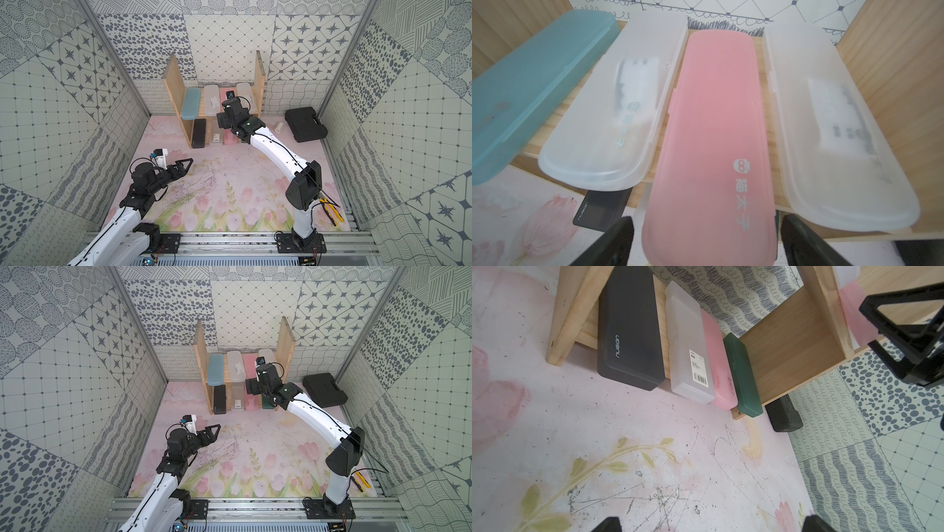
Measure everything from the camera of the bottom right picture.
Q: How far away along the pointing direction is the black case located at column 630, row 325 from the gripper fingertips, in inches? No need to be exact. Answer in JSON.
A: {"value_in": 7}
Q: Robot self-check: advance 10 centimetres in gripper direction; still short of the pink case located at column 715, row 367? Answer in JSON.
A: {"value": true}
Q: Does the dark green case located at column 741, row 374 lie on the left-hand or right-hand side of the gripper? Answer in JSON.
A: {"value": "right"}
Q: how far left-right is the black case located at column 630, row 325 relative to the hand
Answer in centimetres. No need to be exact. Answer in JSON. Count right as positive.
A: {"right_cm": -9}
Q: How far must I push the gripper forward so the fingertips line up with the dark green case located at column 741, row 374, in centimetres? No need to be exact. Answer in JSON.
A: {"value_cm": 36}
